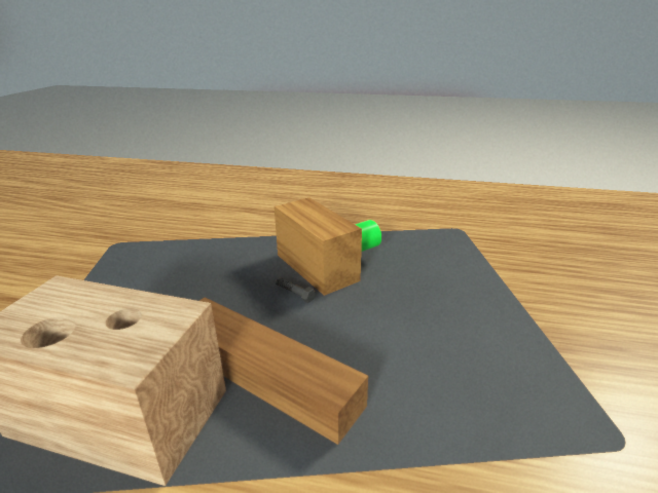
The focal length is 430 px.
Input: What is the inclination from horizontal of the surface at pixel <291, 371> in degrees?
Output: 0°
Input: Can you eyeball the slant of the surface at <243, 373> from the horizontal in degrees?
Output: 90°
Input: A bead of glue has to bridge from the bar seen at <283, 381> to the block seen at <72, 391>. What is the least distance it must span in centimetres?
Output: 0.7cm
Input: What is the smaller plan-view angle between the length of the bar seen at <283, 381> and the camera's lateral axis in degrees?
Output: 35°
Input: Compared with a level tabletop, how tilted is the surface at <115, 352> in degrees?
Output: 0°
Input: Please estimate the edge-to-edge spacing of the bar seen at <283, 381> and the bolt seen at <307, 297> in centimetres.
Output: 5.1cm
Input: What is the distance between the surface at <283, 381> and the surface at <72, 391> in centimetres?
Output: 8.7cm
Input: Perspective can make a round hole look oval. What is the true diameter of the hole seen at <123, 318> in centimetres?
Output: 1.5cm
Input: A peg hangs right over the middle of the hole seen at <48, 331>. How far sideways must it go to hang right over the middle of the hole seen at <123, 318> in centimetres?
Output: 2.9cm
